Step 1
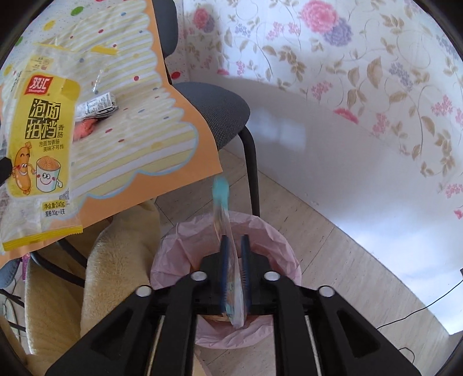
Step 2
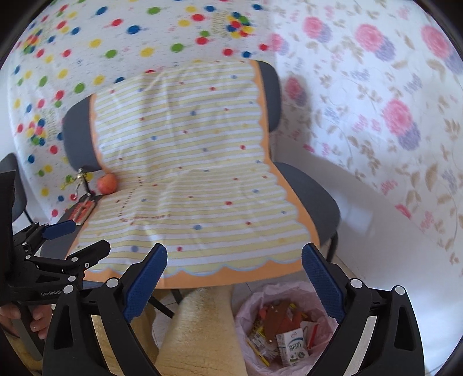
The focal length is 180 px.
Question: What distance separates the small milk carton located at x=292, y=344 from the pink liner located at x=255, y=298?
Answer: 17.6 cm

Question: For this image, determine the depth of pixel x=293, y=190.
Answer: 42.1 cm

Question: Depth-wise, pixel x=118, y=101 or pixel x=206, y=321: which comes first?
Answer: pixel x=206, y=321

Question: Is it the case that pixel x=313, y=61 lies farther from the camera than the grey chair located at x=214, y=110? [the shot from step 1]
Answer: yes

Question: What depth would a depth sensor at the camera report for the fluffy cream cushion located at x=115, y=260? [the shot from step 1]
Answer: 24.0 cm

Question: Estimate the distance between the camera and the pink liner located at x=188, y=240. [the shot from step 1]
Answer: 36.3 cm

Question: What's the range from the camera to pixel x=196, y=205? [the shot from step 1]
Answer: 74.1 cm

